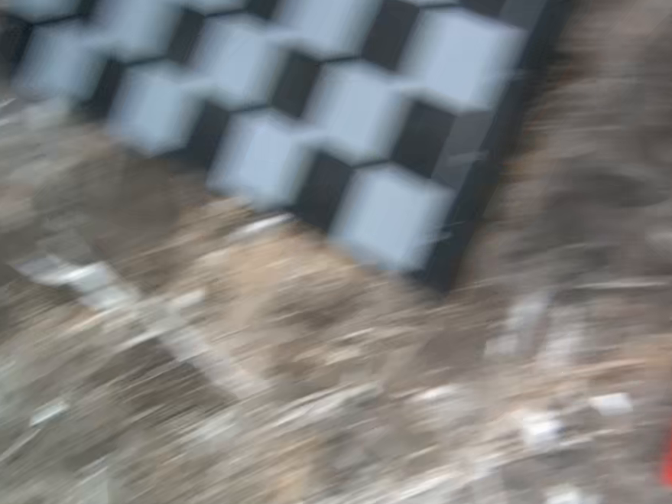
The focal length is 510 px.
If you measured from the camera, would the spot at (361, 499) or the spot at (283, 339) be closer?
the spot at (361, 499)
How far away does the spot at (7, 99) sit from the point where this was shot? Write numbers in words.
thirty-seven centimetres
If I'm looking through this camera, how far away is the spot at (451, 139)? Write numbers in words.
twenty centimetres
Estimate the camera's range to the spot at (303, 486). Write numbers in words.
twenty-four centimetres
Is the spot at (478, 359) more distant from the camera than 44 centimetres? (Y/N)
N
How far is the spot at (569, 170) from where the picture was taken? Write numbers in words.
twenty centimetres
